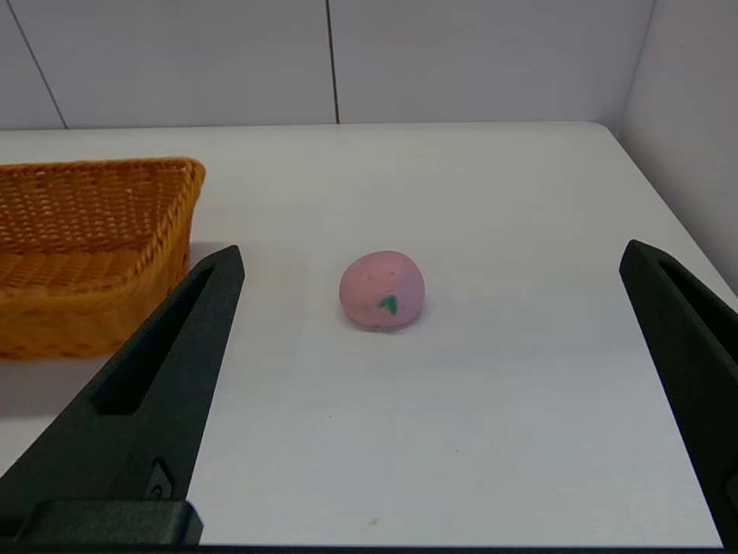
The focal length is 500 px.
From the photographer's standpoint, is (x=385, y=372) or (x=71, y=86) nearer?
(x=385, y=372)

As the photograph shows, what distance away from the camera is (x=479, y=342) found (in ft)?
1.39

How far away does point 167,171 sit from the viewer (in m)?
0.49

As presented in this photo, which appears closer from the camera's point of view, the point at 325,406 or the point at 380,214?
the point at 325,406

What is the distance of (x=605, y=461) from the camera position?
34.0cm

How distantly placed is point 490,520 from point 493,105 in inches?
23.03

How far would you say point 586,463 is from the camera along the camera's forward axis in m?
0.34

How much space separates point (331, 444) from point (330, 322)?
0.394 feet

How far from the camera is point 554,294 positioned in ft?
1.55

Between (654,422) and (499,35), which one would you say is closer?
(654,422)

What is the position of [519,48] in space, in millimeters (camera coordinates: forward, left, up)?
(668, -201, 306)

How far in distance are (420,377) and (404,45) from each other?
474 mm

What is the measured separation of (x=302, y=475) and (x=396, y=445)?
0.07 metres

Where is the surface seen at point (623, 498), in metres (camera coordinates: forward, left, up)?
(0.320, -0.168, -0.146)

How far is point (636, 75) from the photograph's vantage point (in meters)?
0.69

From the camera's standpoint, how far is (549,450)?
34.6cm

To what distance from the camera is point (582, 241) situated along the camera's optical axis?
54.0cm

